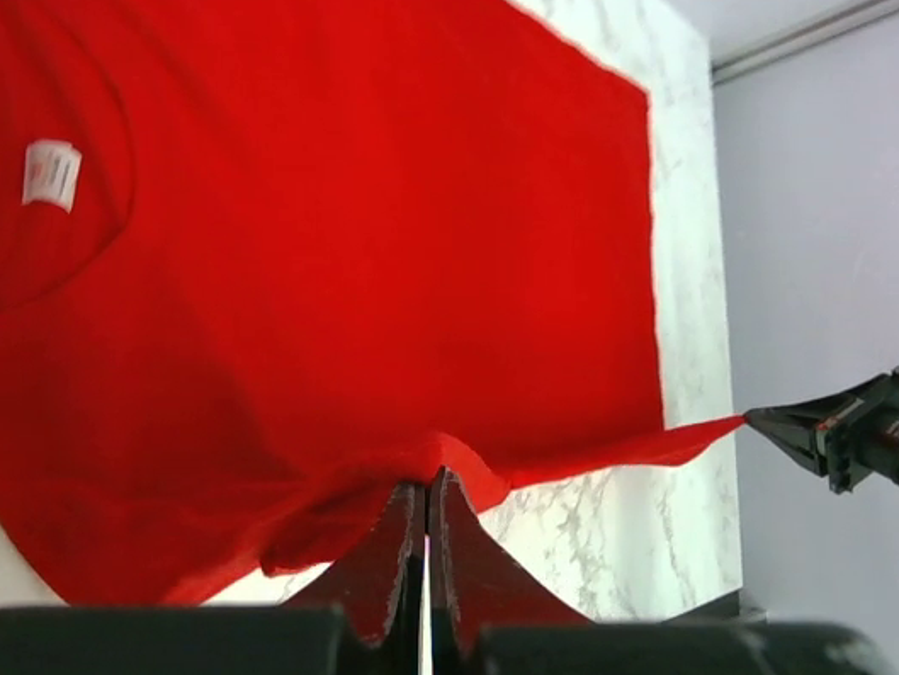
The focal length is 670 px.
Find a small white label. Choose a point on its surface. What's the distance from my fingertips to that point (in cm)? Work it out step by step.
Where the fingertips would meet: at (427, 482), depth ≈ 14.9 cm
Small white label: at (53, 162), depth ≈ 29.6 cm
Ahead = object depth − fingertip depth = 29.6 − 14.9 = 14.7 cm
Right of the fingertips ≈ -16.9 cm
Down from the fingertips ≈ -12.5 cm
Straight-line distance = √(ahead² + right² + down²) = √(14.7² + (-16.9)² + (-12.5)²) = 25.7 cm
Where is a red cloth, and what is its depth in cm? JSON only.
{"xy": [347, 264], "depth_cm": 40.7}
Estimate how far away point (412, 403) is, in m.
0.44
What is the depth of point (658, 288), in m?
0.71
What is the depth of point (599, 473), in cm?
59.8
